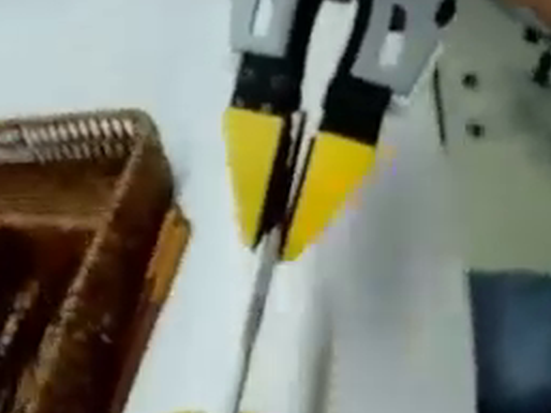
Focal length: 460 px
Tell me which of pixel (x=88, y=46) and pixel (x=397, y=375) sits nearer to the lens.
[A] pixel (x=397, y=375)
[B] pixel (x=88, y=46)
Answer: [A] pixel (x=397, y=375)
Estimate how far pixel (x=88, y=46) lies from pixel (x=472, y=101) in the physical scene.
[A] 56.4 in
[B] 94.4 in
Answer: [A] 56.4 in
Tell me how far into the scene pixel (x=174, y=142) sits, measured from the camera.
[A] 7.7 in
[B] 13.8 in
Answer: [B] 13.8 in
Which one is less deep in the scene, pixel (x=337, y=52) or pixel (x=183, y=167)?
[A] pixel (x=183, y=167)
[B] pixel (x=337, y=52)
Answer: [A] pixel (x=183, y=167)
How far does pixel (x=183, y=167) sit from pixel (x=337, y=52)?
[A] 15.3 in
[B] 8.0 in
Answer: [B] 8.0 in
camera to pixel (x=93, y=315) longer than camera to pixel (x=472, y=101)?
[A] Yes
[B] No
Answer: [B] No
